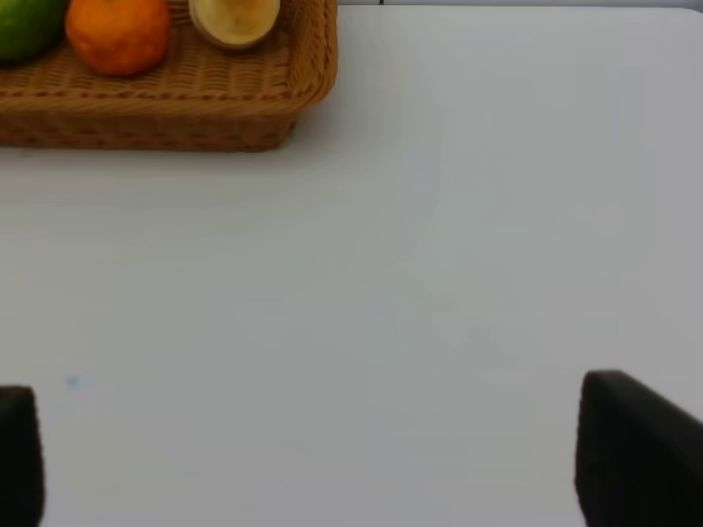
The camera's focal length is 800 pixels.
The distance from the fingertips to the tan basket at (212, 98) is 441 millimeters.
